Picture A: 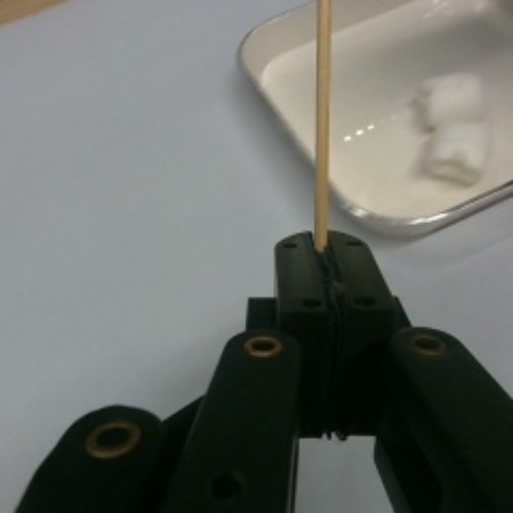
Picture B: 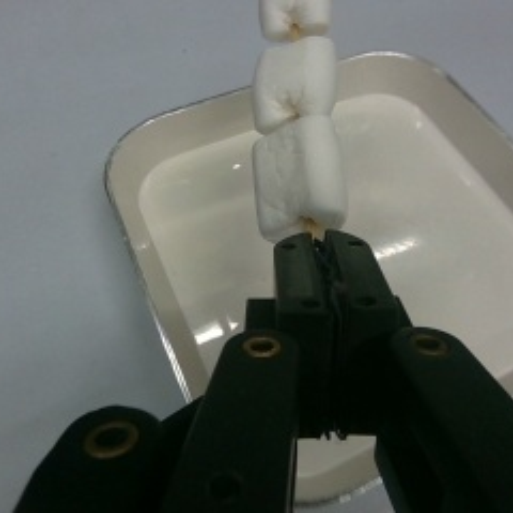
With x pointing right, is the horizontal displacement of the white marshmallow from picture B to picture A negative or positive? Positive.
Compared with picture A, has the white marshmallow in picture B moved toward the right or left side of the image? Left.
